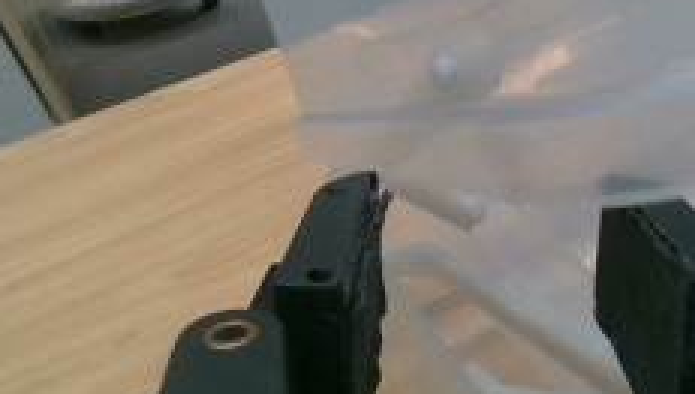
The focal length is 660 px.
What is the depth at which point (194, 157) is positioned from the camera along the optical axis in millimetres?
415

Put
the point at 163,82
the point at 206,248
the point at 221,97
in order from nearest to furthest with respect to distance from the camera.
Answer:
the point at 206,248 < the point at 221,97 < the point at 163,82

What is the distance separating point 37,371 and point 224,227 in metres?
0.110

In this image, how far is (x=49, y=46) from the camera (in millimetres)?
1848

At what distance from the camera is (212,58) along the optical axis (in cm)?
170.1

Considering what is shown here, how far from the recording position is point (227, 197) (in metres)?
0.383

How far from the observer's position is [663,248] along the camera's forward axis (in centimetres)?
7.8

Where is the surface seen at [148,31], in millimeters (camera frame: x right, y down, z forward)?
(-540, -456, 1859)

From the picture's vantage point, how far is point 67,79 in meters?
1.731

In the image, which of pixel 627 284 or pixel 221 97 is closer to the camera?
pixel 627 284

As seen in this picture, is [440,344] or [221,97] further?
[221,97]

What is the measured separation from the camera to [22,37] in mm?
1314

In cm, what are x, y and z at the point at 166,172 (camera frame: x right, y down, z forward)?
(-10.7, -1.5, 40.8)

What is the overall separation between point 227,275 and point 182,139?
12.7 centimetres

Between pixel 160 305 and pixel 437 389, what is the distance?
5.68 inches

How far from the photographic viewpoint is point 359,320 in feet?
0.261

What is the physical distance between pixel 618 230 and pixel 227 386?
0.198 feet

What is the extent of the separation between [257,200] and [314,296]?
308 millimetres

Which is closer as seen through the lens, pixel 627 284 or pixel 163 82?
pixel 627 284

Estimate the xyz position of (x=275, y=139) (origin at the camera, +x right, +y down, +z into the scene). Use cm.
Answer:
(-4.4, -3.6, 41.6)

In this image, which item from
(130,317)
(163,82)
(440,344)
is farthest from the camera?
(163,82)

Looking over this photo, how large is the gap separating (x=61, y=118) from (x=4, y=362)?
1.214 meters

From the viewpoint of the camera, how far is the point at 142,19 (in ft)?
6.323
